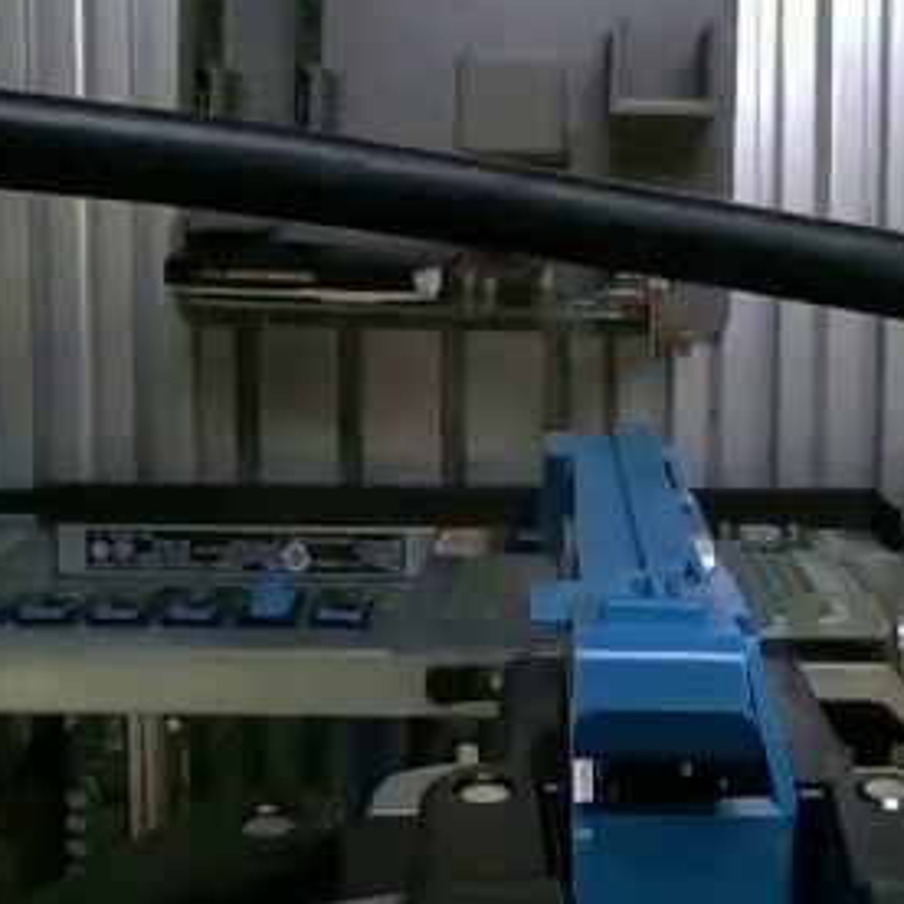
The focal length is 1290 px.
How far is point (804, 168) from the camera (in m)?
0.486
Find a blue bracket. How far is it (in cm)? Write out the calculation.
Position in the image: (682, 791)
Edges: (570, 751), (777, 722)
Span in pixels = √((777 - 570)² + (751 - 722)²) = 209 px
Real span ≈ 1.9 cm
Distance = focal length × real span / span in pixels = 1290 × 1.9 / 209 = 11.7 cm
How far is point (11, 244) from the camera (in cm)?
48.9
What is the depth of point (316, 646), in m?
0.332
